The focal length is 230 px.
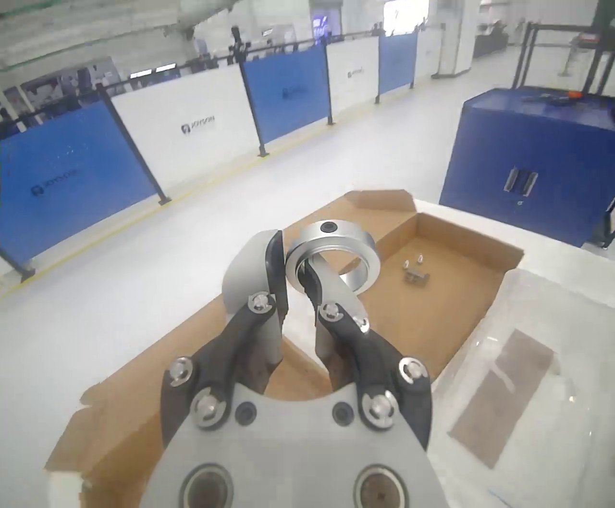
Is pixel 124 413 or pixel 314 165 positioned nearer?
pixel 124 413

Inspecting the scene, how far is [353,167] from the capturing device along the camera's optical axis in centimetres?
253.7

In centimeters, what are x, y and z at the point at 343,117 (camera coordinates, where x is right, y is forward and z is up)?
(77.2, 386.0, 233.6)

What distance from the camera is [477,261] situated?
47.1cm

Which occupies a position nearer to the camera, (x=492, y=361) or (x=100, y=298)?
(x=492, y=361)

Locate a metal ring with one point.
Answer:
(335, 255)

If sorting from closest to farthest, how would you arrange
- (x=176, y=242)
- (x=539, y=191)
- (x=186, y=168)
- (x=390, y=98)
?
(x=539, y=191) < (x=176, y=242) < (x=186, y=168) < (x=390, y=98)

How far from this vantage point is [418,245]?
54.2 cm

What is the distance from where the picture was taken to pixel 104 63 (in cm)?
241.2

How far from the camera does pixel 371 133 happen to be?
10.860 ft

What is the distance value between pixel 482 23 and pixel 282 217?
668.1 cm

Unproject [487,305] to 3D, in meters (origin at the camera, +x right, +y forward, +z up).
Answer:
(0.340, 0.399, -0.093)

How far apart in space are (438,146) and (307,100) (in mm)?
1936

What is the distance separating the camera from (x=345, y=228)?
0.127 metres

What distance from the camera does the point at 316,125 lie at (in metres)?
3.594

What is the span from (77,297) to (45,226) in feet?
3.183

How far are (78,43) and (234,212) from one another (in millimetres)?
2944

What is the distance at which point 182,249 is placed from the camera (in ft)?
6.375
